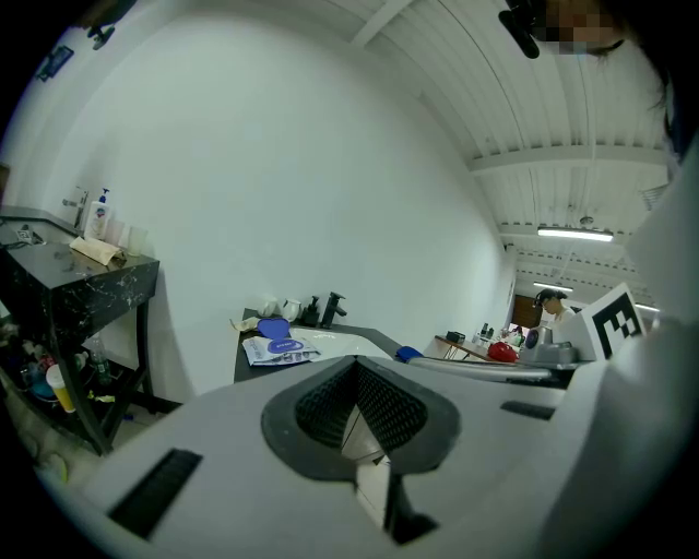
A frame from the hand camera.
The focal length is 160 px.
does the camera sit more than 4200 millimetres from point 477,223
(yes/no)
no
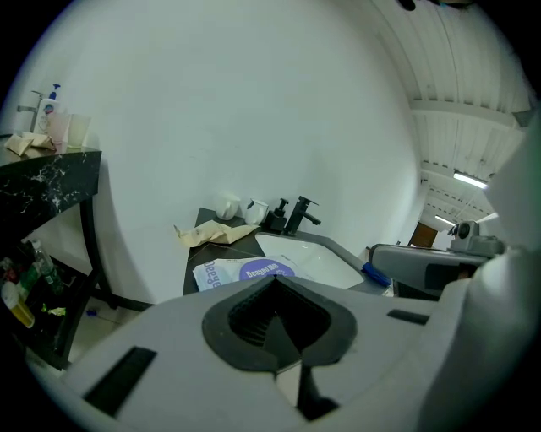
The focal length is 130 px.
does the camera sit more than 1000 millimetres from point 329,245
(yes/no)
no
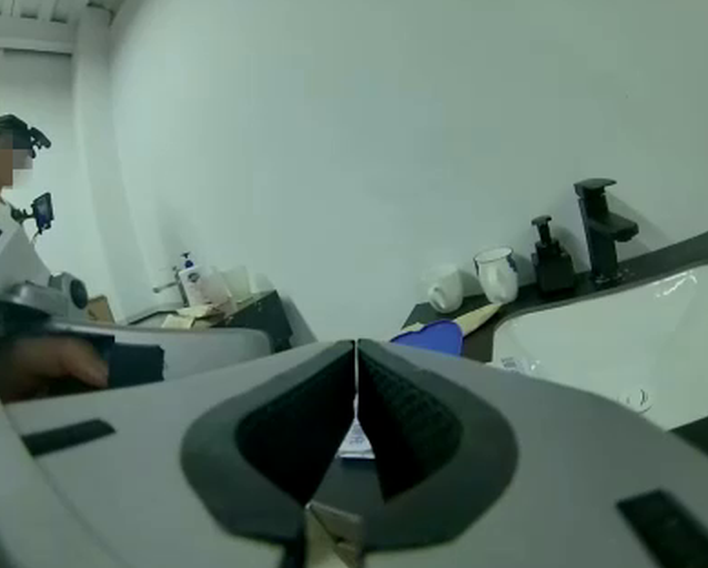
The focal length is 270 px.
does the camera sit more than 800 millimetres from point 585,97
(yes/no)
no
